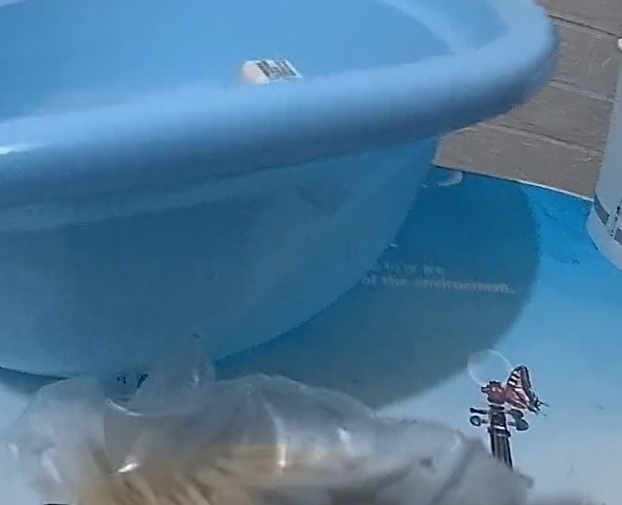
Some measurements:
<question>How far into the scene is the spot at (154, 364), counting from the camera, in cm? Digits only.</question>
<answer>14</answer>
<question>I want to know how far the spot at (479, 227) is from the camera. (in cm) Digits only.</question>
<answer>23</answer>
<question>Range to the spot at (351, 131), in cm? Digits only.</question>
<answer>8</answer>
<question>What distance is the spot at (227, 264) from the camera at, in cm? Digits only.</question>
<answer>12</answer>
